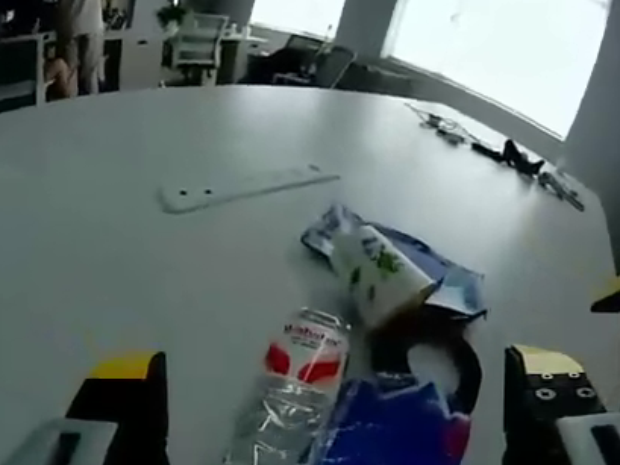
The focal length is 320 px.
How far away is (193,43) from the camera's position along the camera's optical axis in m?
2.481

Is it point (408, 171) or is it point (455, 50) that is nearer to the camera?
point (408, 171)

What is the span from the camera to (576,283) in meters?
0.428

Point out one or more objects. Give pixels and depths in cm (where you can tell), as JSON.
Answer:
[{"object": "blue-and-clear bag", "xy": [455, 283]}, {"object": "table", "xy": [115, 240], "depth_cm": 29.4}]

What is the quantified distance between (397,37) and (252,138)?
2.500 m

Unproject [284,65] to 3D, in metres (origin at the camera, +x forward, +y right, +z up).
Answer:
(2.321, -0.219, 1.331)

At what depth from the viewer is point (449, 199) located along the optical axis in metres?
0.572

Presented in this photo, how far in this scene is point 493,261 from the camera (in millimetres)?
426

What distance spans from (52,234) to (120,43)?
2.752 m

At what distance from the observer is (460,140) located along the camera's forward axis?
1.009 m

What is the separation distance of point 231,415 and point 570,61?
8.332ft

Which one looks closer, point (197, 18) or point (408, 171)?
point (408, 171)

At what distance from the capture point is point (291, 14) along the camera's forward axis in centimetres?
309.5

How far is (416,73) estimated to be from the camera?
2.314 metres

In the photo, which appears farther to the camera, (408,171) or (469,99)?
(469,99)

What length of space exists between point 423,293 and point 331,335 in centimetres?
9.8

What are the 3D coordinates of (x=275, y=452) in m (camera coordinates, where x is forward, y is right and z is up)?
(0.173, -0.024, -0.143)

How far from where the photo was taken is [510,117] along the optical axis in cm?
188.4
